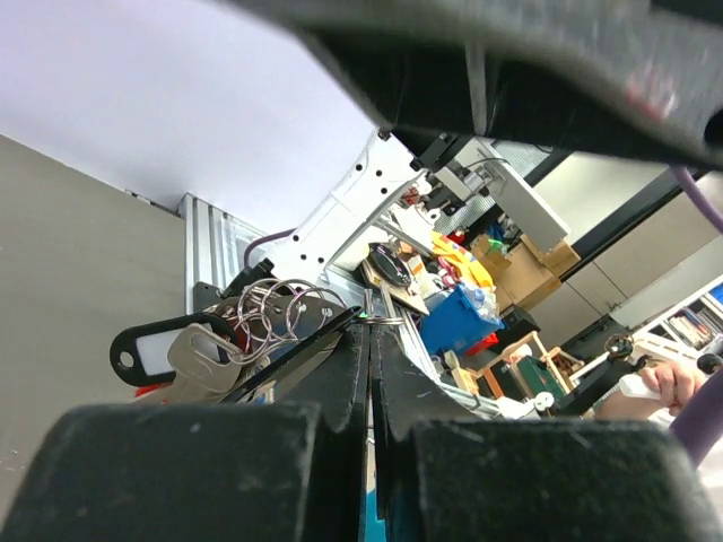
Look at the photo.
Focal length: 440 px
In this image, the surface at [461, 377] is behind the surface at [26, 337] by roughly 229.7 centimeters.
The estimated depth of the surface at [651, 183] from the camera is 394.7 centimeters.
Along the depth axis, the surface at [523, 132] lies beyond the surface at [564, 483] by 6.5 centimeters.
